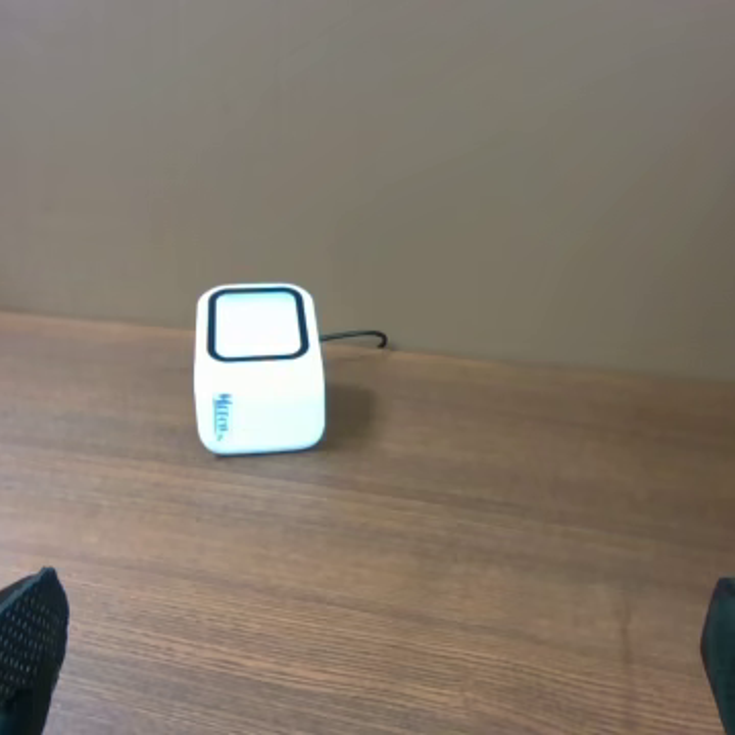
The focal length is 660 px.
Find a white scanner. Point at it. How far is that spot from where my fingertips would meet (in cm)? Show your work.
Where the fingertips would meet: pixel (384, 609), depth ≈ 9.5 cm
White scanner: pixel (258, 370), depth ≈ 45.8 cm
Forward = object depth − fingertip depth = 45.8 − 9.5 = 36.3 cm
Right of the fingertips ≈ -8.8 cm
Down from the fingertips ≈ -3.2 cm
Total distance = √(forward² + right² + down²) = √(36.3² + (-8.8)² + (-3.2)²) = 37.5 cm
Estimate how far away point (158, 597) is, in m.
0.347
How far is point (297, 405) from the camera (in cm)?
46.2
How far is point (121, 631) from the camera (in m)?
0.326
